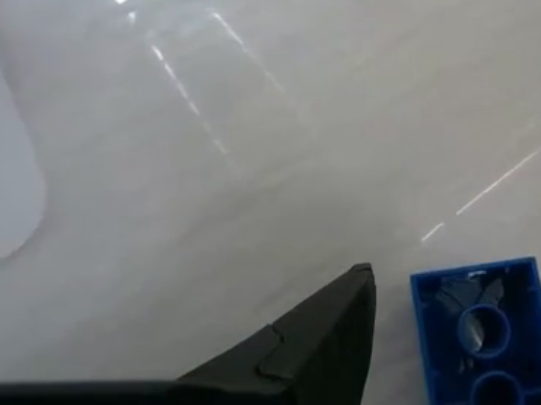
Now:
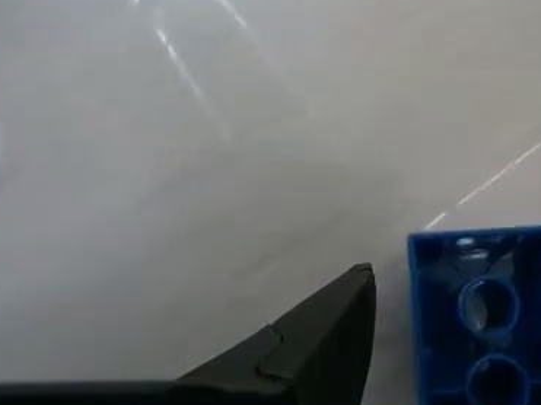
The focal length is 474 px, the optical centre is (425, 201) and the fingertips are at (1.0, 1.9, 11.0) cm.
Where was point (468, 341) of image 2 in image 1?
[469, 361]
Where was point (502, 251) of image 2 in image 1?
[490, 276]
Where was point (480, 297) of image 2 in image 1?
[476, 322]
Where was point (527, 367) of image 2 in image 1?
[521, 381]
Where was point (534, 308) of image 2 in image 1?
[522, 329]
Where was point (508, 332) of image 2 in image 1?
[502, 352]
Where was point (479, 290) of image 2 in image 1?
[474, 316]
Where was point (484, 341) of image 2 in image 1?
[483, 360]
